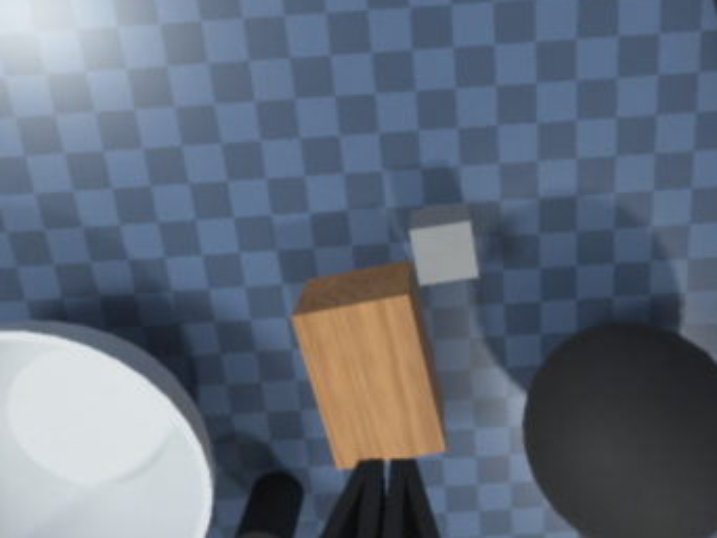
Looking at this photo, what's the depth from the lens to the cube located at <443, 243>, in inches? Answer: 8.5 in
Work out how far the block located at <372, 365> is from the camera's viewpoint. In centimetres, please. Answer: 22.7 cm
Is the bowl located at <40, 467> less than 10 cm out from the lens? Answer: no
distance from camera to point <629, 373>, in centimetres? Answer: 19.3 cm
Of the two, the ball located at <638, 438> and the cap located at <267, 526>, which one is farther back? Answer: the cap
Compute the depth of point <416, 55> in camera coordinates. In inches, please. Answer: 8.3 in
